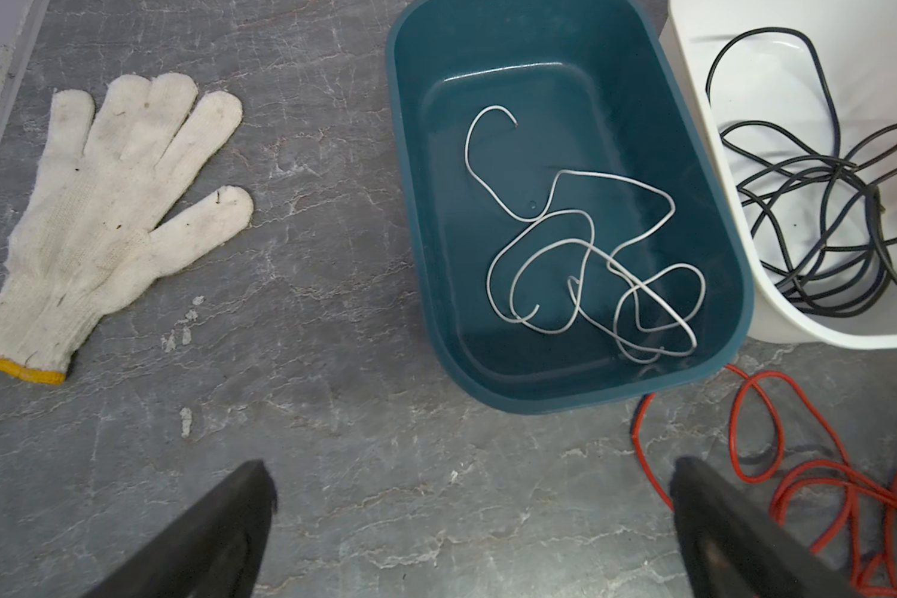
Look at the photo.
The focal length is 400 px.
**If the gripper shifted slightly right, as seen from its camera, would its distance to the white knit glove become larger or smaller?**
larger

**Pushing the white knit glove from its right side in the image, would it travel toward the edge or the middle of the photo?**
the edge

